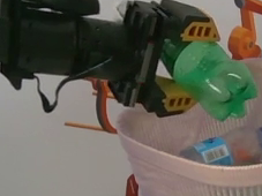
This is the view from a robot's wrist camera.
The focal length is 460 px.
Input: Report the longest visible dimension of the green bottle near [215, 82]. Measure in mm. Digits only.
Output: 85
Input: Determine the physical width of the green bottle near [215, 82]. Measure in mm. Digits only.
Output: 54
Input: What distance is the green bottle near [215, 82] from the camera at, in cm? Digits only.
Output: 44.4
